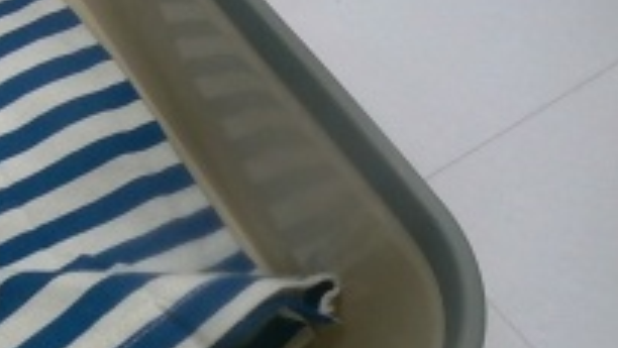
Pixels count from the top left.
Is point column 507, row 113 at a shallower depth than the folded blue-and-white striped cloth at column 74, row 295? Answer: no
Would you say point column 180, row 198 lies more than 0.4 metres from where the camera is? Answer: no
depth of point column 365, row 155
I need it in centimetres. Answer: about 15.0 centimetres
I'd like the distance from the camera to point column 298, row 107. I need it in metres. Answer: about 0.166 metres
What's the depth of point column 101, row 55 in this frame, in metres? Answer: about 0.232 metres
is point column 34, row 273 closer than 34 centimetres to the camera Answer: yes
